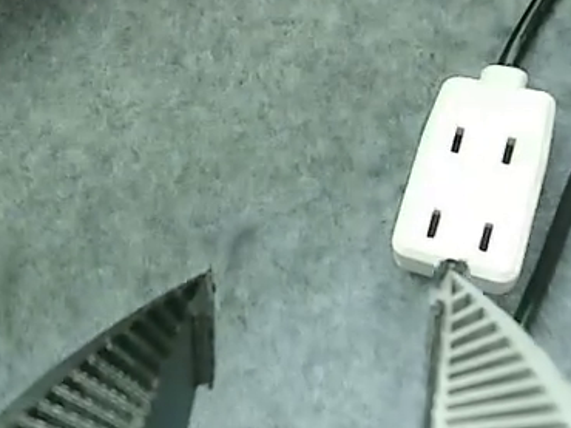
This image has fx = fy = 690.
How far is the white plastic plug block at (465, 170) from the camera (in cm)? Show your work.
Real span: about 2.9 cm
Edges: (416, 157), (541, 190)
Apparent span = sqrt((541 - 416)^2 + (190 - 157)^2) = 129 px
Depth = focal length * real span / apparent span = 690 * 2.9 / 129 = 15.5 cm
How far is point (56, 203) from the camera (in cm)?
23.0
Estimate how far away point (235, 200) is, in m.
0.208
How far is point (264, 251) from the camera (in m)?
0.201
